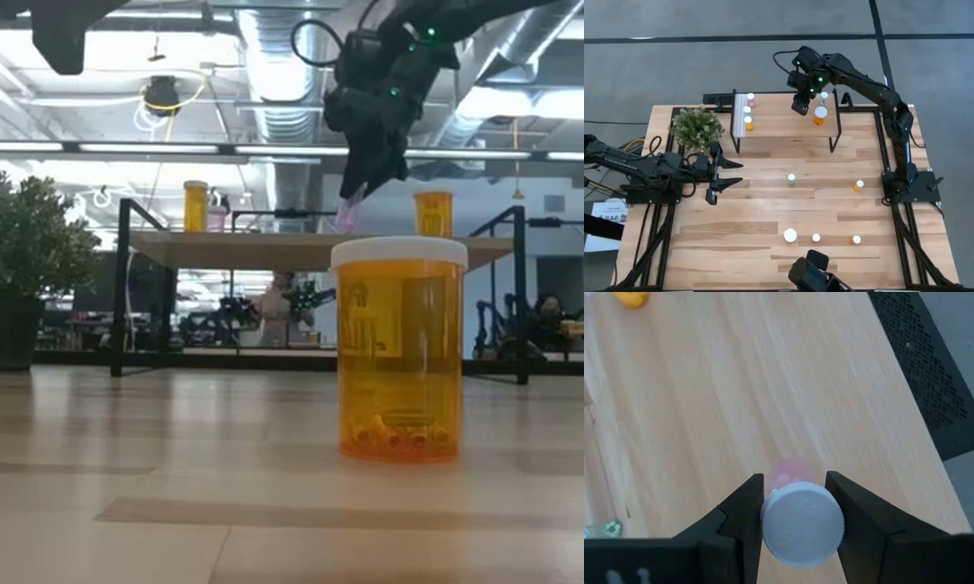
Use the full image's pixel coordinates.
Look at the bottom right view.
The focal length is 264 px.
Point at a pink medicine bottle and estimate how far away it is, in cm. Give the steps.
Location: (802, 523)
Opposite edges: (765, 543), (828, 490)
Span in the image = √((828 − 765)² + (543 − 490)²) = 82 px
True span ≈ 2.6 cm
Depth = focal length × true span / span in the image = 264 × 2.6 / 82 = 8.4 cm
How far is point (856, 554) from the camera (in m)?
0.075
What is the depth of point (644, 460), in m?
0.179
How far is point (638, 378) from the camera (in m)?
0.189
